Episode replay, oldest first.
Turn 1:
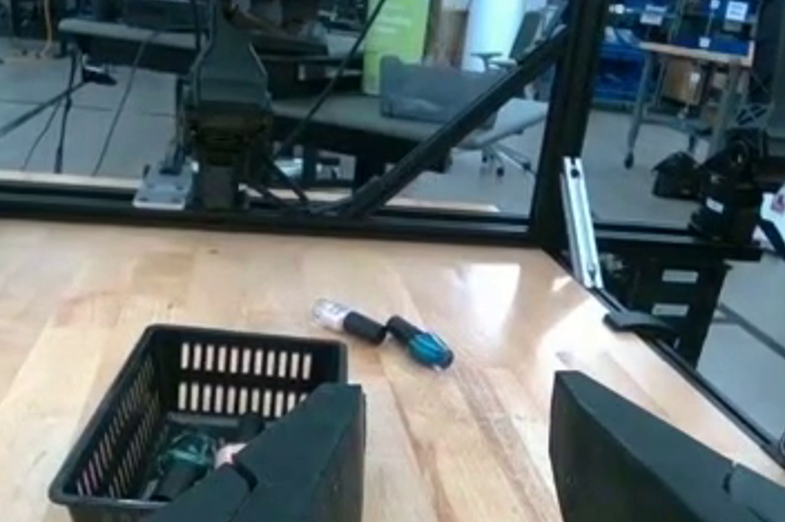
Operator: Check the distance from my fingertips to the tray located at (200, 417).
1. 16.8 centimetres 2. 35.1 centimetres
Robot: 2. 35.1 centimetres
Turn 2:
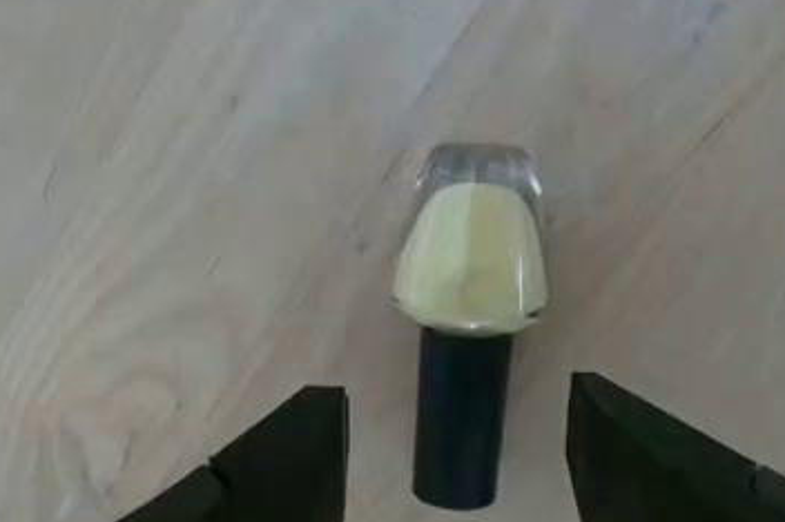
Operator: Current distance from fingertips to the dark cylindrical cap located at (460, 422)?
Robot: 1.7 centimetres
